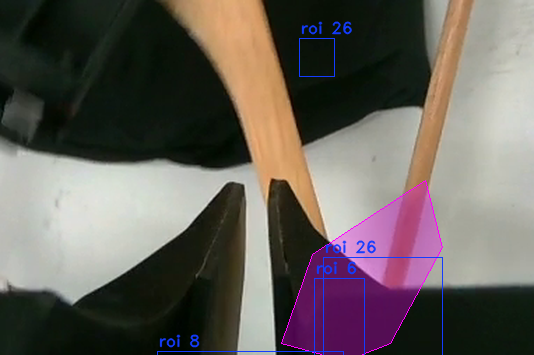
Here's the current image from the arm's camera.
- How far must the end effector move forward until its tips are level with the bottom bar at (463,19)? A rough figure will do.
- 13 cm
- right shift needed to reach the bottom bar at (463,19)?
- yes
